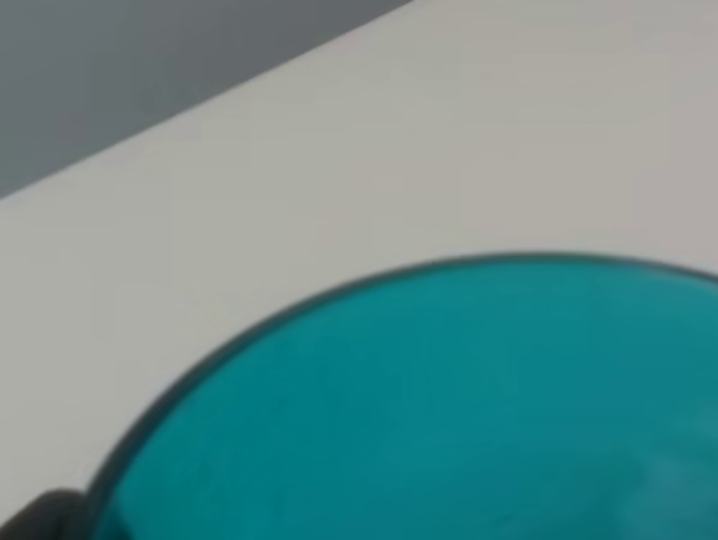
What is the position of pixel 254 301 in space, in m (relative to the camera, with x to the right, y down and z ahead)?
(-0.023, 0.007, 0.245)

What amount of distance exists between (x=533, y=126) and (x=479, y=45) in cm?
5.5

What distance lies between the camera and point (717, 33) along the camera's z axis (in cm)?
36.4

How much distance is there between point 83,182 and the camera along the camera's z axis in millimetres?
286

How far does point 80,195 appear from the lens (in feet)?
0.924

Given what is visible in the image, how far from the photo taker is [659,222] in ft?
0.889

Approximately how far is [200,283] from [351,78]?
11.2 cm

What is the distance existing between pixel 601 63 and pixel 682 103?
3.3cm

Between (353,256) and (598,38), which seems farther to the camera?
(598,38)

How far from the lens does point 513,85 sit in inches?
13.09

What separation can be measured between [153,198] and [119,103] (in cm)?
17.2

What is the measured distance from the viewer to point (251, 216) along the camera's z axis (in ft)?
0.898

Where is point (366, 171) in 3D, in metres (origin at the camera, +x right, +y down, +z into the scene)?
(0.002, -0.026, 0.292)

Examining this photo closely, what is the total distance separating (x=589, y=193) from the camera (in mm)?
282

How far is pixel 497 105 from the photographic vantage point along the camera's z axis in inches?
12.66

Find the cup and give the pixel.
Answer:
(511, 438)

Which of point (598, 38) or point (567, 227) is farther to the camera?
point (598, 38)

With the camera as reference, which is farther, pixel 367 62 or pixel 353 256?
pixel 367 62
